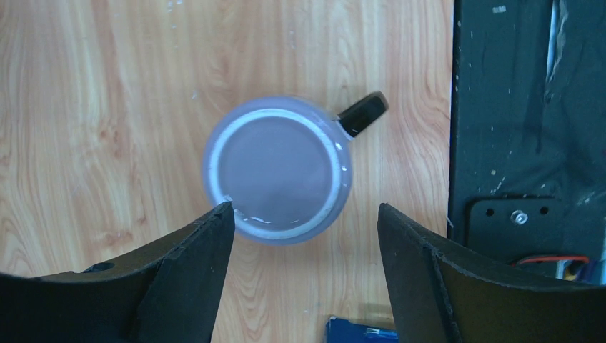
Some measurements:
Which horizontal direction, as seen in the wrist camera image, should the handle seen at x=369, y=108 be moved so it's aligned with the gripper? Answer: Left
Quick one: in the image, is the mug right of the handle or left of it? Answer: Left
is the mug down or up from the handle in the frame Answer: Down
